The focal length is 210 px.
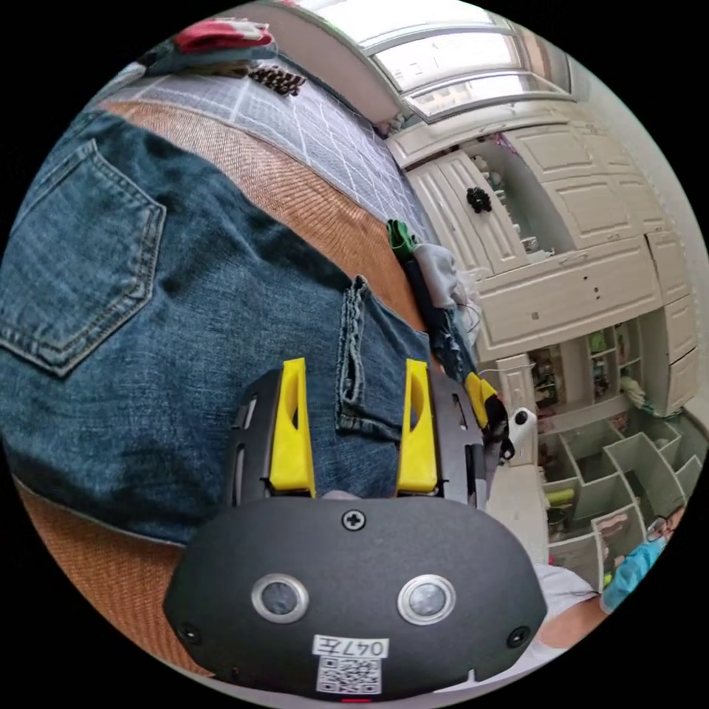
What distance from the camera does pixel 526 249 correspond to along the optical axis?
1.366m

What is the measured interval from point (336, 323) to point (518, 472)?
230.3cm

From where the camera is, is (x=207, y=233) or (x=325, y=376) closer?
(x=207, y=233)

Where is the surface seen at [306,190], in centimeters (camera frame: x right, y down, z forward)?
(-12.3, -41.6, 40.0)

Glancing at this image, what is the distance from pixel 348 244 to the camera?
50.4 cm

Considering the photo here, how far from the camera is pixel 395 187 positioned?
4.459ft

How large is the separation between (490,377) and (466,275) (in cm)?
90.2

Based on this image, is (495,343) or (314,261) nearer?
(314,261)

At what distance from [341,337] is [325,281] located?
0.107 meters

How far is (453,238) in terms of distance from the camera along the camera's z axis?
5.290 ft

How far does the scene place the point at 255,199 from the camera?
10.49 inches

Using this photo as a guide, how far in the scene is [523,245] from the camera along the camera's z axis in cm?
136.6

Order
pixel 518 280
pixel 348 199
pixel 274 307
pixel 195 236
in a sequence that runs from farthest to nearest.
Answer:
pixel 518 280 → pixel 348 199 → pixel 274 307 → pixel 195 236

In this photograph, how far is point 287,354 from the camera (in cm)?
25.9

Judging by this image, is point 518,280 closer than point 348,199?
No

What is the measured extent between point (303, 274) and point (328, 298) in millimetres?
63

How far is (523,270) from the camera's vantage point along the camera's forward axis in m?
1.336

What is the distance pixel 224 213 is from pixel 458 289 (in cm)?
134.7

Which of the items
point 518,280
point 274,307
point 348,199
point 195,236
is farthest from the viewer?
point 518,280

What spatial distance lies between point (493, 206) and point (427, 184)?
696 millimetres

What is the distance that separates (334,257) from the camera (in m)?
0.429

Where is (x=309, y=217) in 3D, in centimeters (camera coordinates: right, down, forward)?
(-10.4, -31.2, 38.6)

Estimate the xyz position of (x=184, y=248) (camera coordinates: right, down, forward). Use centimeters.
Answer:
(-16.1, -10.5, 13.8)
